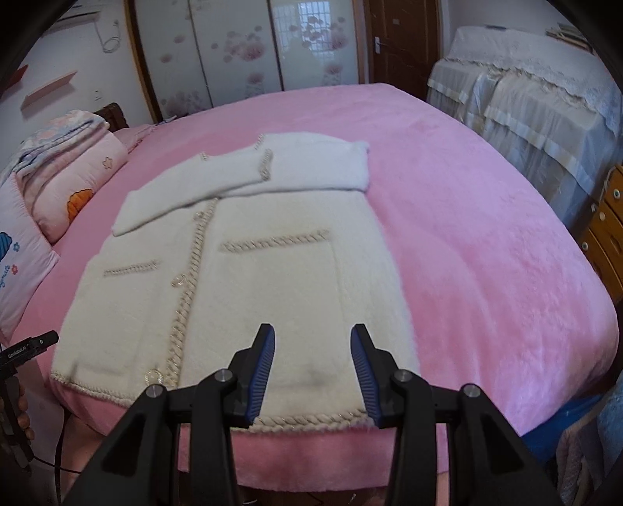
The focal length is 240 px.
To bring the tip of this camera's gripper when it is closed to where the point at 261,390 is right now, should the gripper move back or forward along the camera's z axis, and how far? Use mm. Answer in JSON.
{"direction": "back", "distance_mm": 47}

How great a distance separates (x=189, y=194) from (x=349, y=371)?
432 mm

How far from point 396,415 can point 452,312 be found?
0.652 ft

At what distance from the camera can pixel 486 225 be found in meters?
0.29

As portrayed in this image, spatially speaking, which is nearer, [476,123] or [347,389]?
[347,389]

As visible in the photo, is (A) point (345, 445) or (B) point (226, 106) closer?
(A) point (345, 445)

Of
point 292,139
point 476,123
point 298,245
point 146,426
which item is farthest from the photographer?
point 476,123

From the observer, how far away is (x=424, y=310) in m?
0.23

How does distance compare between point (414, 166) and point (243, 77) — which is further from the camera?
point (243, 77)

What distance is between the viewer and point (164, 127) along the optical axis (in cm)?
119.6

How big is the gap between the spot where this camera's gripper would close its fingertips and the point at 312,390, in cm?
8.7

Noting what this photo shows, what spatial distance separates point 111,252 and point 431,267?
54.6 cm

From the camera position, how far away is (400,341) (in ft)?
0.63

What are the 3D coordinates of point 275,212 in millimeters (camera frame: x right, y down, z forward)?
(-54, -83, 342)

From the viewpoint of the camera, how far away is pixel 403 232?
0.30 meters

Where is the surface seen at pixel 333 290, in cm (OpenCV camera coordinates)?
(2.2, 2.2, 24.5)

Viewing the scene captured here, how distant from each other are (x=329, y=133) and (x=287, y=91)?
1.01 m

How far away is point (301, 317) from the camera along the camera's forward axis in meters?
0.23

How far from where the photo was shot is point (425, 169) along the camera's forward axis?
1.292 ft

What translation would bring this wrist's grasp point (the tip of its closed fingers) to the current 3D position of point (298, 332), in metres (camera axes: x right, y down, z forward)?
(-0.014, 0.023, 0.090)

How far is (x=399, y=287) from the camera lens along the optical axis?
0.23m

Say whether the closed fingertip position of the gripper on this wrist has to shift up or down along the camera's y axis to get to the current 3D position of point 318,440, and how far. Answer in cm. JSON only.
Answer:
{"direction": "down", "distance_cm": 10.7}

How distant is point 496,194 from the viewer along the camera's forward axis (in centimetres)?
33.2

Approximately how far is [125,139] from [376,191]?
1567mm

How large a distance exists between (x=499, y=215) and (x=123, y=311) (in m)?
0.59

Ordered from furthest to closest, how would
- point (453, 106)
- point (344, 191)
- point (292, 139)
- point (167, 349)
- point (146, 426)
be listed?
point (453, 106) > point (292, 139) > point (344, 191) > point (167, 349) > point (146, 426)

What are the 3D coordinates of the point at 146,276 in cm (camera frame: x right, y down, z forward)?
(-24.4, 1.1, 29.0)
